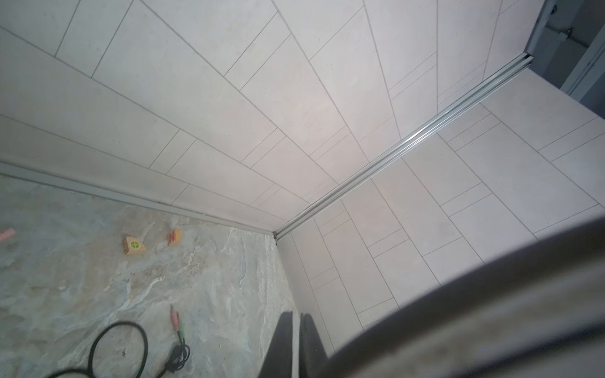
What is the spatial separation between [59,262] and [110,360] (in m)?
0.161

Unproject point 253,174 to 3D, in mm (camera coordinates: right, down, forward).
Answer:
(-113, -69, 605)

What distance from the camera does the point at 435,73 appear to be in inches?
21.11

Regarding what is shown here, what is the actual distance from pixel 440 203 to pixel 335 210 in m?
0.341

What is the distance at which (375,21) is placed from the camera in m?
0.388

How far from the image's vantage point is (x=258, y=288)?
0.644m

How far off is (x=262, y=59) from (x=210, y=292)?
47.9cm

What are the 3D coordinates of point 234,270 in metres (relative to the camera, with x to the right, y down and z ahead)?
(-0.165, 0.185, 0.607)

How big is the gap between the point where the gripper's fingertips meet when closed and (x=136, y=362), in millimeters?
391

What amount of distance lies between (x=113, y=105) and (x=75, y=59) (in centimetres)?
6.8

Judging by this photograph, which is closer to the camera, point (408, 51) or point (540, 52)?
point (408, 51)

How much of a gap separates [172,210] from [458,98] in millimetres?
884

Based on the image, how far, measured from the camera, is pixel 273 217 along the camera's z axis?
2.722 ft

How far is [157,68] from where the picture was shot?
331mm

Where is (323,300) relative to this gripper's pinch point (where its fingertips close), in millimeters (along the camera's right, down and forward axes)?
(113, 289, 677)

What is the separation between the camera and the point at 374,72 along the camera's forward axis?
474 millimetres

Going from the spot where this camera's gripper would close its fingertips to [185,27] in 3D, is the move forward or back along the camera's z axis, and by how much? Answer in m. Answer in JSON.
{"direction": "forward", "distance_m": 0.212}

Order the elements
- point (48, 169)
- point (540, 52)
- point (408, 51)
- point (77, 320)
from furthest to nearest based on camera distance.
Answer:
1. point (540, 52)
2. point (408, 51)
3. point (48, 169)
4. point (77, 320)

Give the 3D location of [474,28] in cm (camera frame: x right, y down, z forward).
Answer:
(40.7, -36.0, 47.2)

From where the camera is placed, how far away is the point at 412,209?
26.94 inches

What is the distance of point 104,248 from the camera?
1.253ft

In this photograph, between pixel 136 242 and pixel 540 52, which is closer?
pixel 136 242

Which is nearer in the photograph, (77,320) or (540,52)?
(77,320)

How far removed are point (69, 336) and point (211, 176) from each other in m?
0.364

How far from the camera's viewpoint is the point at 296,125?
0.517m

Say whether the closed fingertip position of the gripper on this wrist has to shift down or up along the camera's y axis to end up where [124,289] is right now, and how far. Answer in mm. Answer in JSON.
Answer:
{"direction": "down", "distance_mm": 94}

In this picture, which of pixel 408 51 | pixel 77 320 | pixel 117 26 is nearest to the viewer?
pixel 117 26
